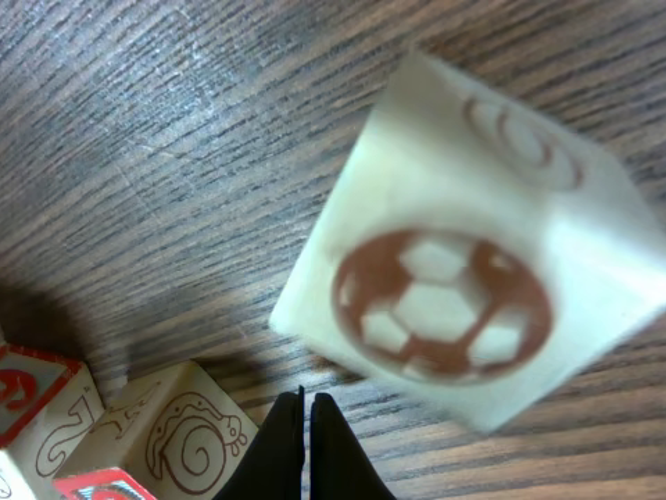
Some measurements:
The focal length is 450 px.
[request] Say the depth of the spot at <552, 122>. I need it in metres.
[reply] 0.062 metres
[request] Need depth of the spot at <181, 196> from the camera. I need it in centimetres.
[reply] 8.3 centimetres
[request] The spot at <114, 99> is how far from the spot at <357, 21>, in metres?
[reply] 0.044 metres
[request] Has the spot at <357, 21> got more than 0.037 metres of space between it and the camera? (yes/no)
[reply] Yes
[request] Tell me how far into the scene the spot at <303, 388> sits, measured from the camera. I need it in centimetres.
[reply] 10.3 centimetres
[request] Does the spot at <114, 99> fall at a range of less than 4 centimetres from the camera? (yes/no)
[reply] No
